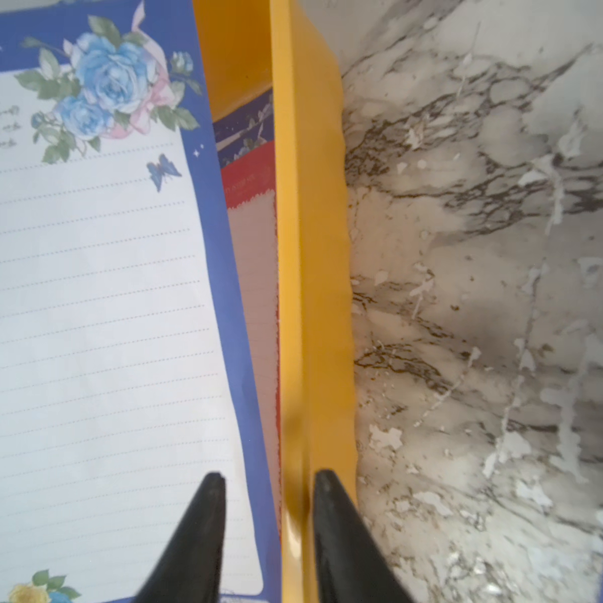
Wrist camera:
> Guess how far the stationery paper at 0,147 is from the lens. Report lengths in inches.
4.0
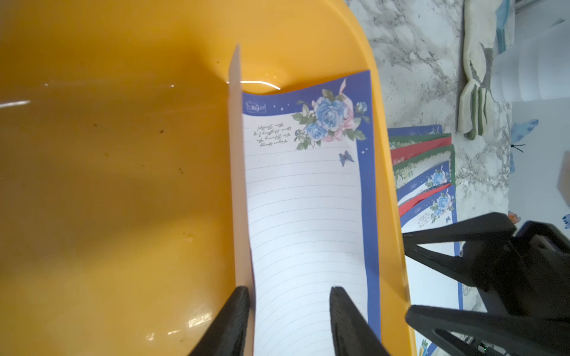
> Guess how far the blue-bordered lined paper sheet at 307,129 is from the lens. Report lengths in inches.
5.7
